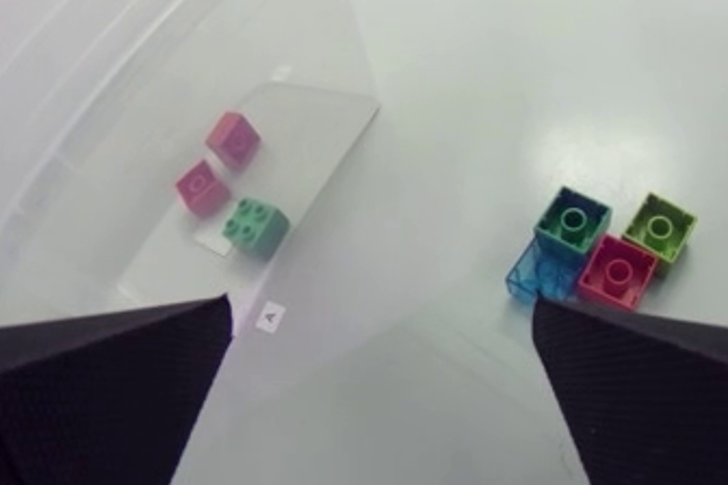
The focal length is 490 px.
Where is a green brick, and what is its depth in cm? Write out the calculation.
Location: (258, 226)
Opposite edges: (244, 252), (268, 204)
Apparent span = √((268 - 244)² + (252 - 204)²) = 54 px
Real span ≈ 3.3 cm
Depth = focal length × real span / apparent span = 490 × 3.3 / 54 = 29.9 cm
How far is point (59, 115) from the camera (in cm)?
29.1
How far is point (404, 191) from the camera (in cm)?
31.5
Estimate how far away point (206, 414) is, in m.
0.262
